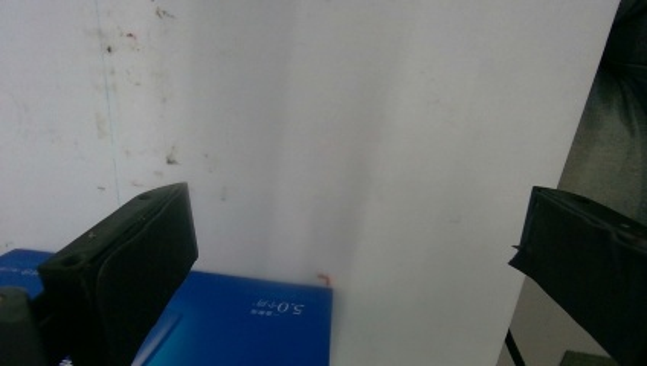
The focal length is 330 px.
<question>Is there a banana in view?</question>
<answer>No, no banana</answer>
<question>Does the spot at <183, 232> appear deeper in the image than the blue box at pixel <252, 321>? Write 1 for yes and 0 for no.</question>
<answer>0</answer>
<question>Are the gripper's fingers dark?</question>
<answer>Yes, both fingers are black.</answer>
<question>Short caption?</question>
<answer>Gripper above a stained white surface</answer>
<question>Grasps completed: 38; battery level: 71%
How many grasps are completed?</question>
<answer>38 grasps</answer>
